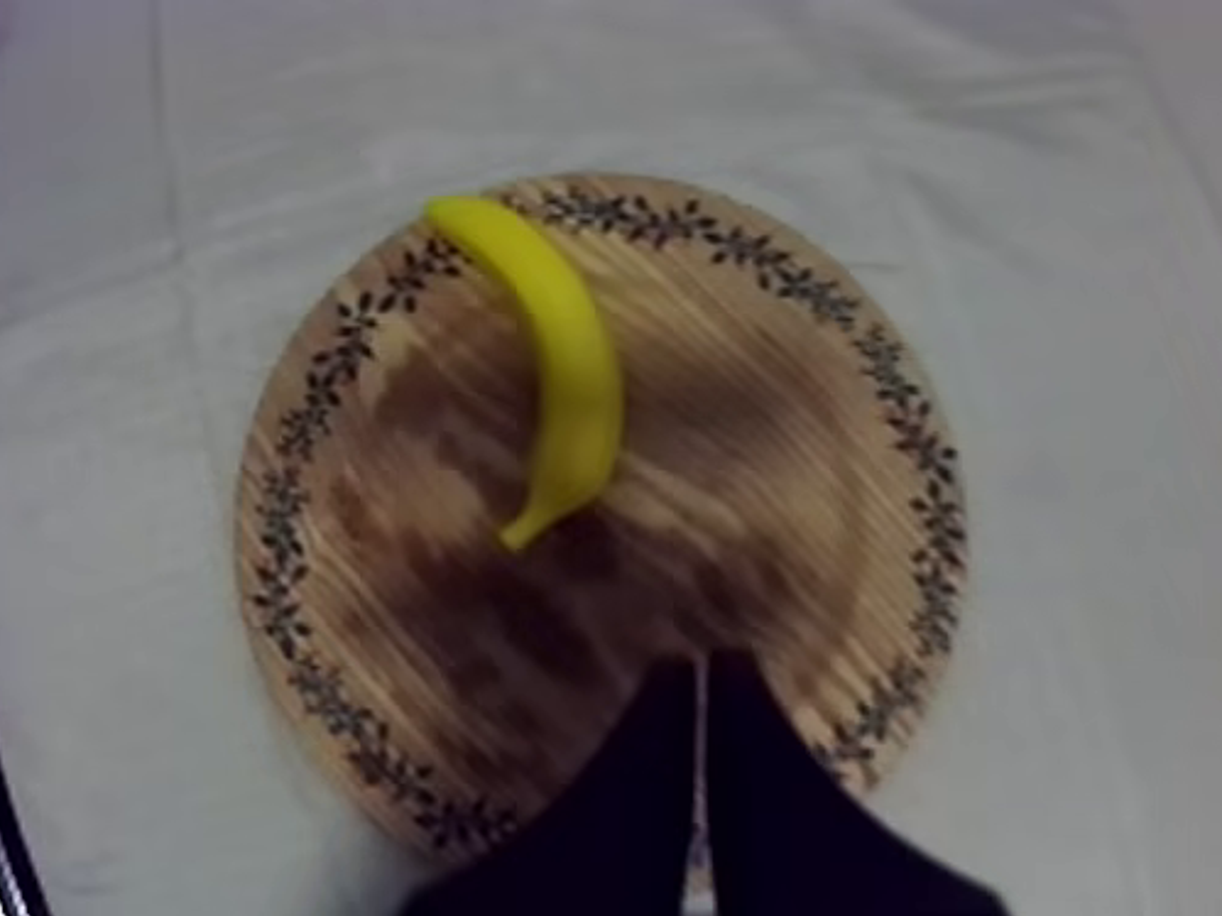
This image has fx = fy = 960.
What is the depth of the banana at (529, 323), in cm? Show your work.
Physical size ≈ 12.3 cm
Opposite edges: (503, 207), (573, 510)
Apparent size = √((573 − 503)² + (510 − 207)²) = 311 px
Distance from the camera = focal length × physical size / apparent size = 960 × 12.3 / 311 = 38.0 cm
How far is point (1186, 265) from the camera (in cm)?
47.3
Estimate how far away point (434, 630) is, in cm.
36.2
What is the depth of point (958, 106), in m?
0.459
